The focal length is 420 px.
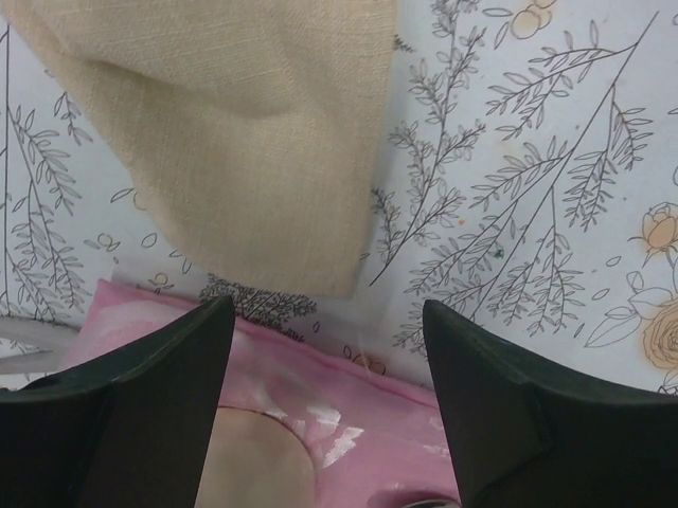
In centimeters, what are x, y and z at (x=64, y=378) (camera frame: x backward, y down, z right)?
(-7.6, 2.2, -5.0)

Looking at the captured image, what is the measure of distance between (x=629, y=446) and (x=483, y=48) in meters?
0.136

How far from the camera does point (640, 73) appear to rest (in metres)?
0.146

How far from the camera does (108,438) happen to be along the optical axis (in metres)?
0.069

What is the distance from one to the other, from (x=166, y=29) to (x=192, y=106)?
0.034 metres

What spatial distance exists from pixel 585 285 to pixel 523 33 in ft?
0.343

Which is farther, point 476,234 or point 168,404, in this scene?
point 476,234

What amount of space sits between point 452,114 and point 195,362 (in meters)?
0.122

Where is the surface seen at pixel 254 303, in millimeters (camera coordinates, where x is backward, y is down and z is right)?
(-185, 20, -34)

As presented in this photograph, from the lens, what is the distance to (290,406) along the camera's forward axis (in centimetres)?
18.0

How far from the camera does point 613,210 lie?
0.164 meters

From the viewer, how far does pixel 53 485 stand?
0.195 feet

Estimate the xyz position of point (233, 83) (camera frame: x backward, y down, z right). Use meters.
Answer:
(-0.142, -0.060, -0.033)

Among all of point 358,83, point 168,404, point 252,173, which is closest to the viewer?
point 168,404

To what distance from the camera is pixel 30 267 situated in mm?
183

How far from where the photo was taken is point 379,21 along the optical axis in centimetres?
12.6

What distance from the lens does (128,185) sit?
0.168 m

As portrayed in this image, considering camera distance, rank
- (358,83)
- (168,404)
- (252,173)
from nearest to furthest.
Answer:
(168,404) < (358,83) < (252,173)

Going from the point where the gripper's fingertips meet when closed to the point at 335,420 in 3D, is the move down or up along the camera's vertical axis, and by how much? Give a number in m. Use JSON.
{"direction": "down", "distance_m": 0.052}

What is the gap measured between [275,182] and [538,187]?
10.3 cm

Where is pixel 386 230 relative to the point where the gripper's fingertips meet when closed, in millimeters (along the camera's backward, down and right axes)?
(-21, -29, 24)

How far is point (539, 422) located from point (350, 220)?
0.361 ft

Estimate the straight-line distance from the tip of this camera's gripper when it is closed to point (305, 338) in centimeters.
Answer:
4.7

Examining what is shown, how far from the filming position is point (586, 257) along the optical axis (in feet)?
0.562

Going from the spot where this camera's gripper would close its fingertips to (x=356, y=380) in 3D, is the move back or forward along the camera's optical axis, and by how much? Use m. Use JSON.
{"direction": "forward", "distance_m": 0.026}

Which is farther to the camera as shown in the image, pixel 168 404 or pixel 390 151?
pixel 390 151

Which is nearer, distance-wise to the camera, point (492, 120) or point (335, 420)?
point (492, 120)
